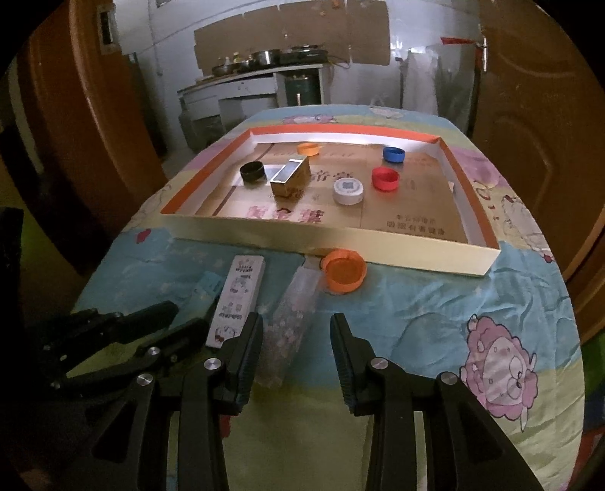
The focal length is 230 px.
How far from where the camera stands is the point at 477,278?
0.144 meters

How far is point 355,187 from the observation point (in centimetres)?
21.2

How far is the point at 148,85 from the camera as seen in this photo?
1.711 metres

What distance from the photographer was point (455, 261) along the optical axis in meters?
0.143

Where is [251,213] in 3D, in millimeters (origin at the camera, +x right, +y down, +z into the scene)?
(-46, -45, 227)

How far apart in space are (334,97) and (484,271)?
2064 millimetres

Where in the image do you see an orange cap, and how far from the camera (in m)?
(344,270), 0.160 m

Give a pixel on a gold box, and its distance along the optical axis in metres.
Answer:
(291, 177), 0.229 metres

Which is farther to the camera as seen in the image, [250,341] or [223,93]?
[223,93]

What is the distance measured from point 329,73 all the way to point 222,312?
6.422 feet

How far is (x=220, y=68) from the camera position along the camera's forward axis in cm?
131.5

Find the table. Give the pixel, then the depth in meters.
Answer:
(434,321), 0.132 meters

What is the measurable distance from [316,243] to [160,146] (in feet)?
9.748

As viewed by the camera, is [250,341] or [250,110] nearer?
[250,341]

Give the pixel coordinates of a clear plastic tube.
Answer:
(289, 324)

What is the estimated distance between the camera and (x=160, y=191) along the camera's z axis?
0.294 m

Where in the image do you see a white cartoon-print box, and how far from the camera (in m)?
[236,298], 0.155 m

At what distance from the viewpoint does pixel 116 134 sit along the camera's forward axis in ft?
0.683

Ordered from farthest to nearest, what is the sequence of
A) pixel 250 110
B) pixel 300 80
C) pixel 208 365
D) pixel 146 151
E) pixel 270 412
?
pixel 250 110 > pixel 300 80 > pixel 146 151 > pixel 270 412 > pixel 208 365

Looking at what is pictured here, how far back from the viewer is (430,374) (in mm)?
111

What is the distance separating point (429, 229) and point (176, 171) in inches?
90.93

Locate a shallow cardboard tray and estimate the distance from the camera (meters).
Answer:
(378, 257), 0.163 meters

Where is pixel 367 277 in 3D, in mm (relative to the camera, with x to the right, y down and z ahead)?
(49, 14, 162)
